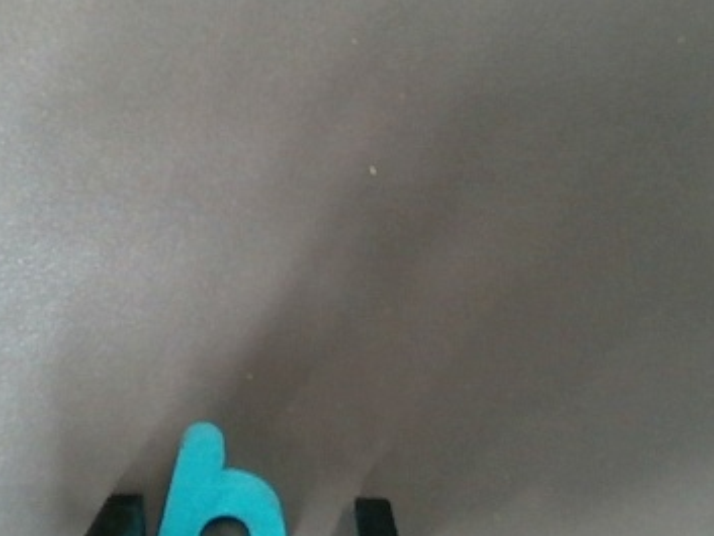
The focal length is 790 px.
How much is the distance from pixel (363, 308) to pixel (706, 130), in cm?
7.7
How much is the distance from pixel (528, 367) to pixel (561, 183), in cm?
3.8
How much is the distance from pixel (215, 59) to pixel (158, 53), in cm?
1.1
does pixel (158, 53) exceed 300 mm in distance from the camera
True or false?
False
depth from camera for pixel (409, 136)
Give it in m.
0.151
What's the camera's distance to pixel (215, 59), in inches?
5.7
